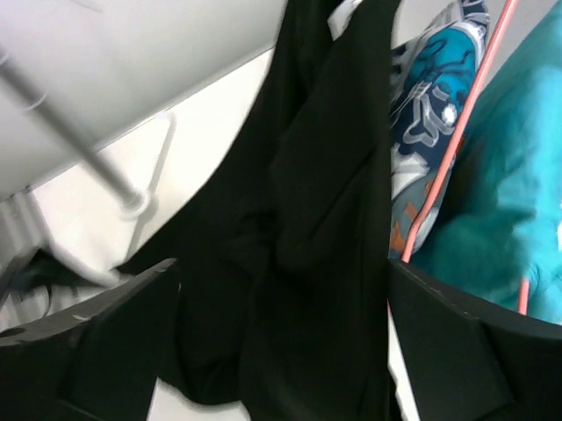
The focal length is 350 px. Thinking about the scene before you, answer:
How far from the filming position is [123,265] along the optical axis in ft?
1.669

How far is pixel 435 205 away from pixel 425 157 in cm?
3.3

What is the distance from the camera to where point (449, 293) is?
10.1 centimetres

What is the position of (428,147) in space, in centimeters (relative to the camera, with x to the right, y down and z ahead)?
(9.5, -4.3, 22.8)

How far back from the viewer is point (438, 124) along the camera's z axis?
23.0cm

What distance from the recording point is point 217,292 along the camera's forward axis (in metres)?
0.472

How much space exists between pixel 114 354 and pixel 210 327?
0.379 metres

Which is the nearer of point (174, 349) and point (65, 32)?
point (174, 349)

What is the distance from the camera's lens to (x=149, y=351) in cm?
11.6

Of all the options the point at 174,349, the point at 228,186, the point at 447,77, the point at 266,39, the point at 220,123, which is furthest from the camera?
the point at 266,39

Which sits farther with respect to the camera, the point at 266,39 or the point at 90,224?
the point at 266,39

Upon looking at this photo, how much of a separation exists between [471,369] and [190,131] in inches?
24.18

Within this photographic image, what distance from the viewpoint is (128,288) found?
0.356 feet

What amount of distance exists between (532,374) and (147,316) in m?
0.104

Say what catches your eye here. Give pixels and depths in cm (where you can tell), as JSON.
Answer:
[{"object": "pink hanger wire", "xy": [457, 132]}, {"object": "shirt", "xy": [325, 219]}, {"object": "teal garment", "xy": [509, 193], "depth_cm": 22.7}, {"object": "patterned garment", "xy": [430, 105], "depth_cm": 23.6}]

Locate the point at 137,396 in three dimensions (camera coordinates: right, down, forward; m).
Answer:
(-0.046, 0.057, 0.106)

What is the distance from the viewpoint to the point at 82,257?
1.764 feet

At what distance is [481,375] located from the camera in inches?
3.03
